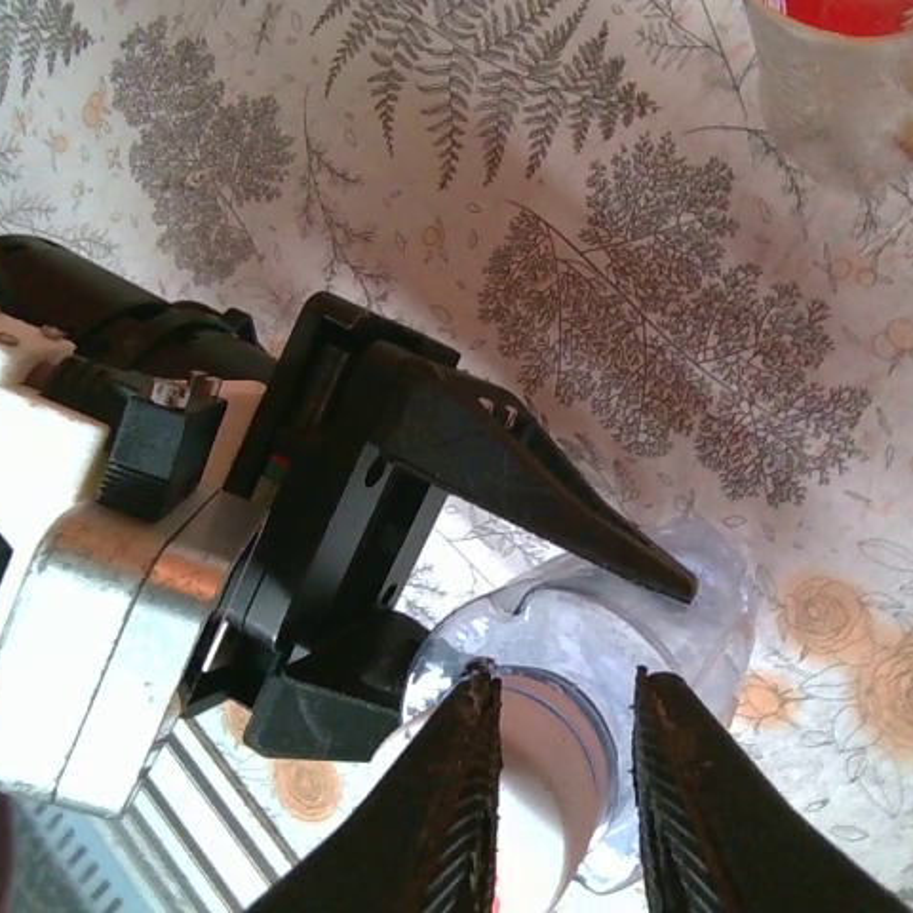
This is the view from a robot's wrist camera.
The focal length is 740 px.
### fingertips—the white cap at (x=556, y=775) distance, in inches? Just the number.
0.4

